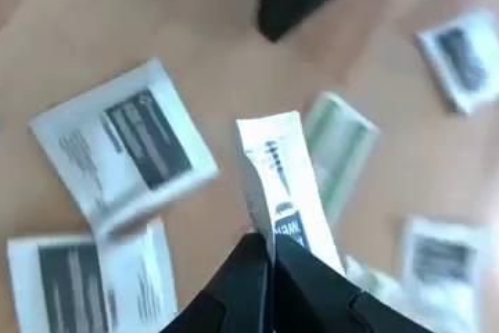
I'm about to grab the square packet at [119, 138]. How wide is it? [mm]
56
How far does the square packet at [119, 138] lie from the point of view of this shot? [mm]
177
